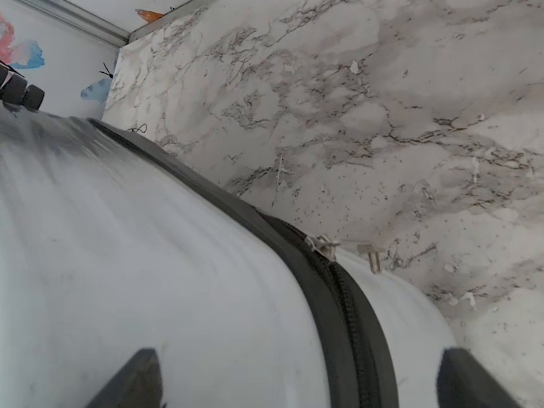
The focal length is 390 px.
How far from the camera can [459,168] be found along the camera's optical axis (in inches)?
10.14

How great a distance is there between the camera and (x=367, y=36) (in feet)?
1.081

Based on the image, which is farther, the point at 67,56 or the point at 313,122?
the point at 67,56

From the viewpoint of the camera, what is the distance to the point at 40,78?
721 mm

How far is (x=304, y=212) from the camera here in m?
0.350

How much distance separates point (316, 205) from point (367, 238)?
0.188 ft

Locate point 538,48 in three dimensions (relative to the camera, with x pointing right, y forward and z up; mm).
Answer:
(168, 231, 91)

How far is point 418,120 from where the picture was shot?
0.283 metres

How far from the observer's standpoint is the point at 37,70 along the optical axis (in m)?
0.717

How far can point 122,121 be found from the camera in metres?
0.682

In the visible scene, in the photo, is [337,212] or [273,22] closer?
[337,212]

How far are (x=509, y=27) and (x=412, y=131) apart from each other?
8.9 centimetres

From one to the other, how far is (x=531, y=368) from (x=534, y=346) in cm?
1.1

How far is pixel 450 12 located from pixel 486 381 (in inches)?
10.63

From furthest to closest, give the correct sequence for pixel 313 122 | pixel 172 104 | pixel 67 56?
1. pixel 67 56
2. pixel 172 104
3. pixel 313 122

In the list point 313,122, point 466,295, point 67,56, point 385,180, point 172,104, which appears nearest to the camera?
point 466,295

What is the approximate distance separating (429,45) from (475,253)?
5.80 inches

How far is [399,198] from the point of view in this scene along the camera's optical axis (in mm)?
285

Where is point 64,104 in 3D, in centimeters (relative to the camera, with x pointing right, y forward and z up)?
(-39.3, 75.2, 18.1)

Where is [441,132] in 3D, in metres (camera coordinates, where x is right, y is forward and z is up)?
(0.120, 0.270, 0.048)

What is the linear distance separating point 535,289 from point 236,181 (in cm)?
28.4

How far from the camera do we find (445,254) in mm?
257
